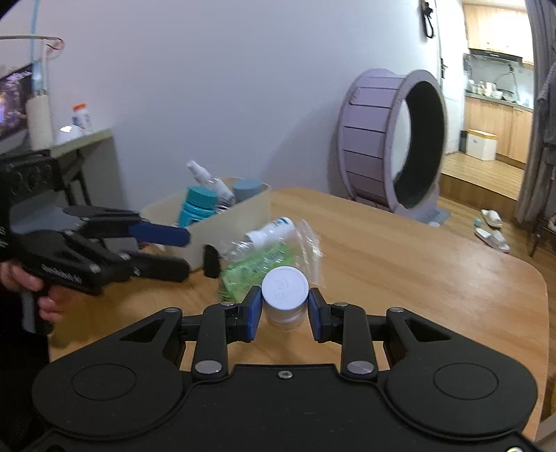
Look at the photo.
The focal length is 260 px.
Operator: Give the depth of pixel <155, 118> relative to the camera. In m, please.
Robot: 0.775 m.
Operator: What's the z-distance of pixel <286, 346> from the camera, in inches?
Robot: 9.2 in.
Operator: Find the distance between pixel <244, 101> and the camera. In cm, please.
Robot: 95.2 cm.
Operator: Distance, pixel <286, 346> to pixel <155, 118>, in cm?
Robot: 87.3 cm.
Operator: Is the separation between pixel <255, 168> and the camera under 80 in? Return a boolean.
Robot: True
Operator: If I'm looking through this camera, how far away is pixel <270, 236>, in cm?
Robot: 37.5 cm.
